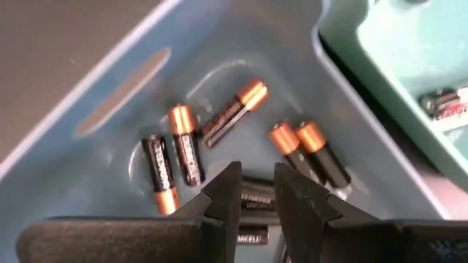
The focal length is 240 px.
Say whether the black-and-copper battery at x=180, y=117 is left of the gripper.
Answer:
yes
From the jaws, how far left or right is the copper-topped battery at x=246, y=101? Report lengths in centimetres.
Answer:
left by 0.5
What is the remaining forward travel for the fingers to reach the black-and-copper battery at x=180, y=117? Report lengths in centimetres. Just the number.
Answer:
3.2
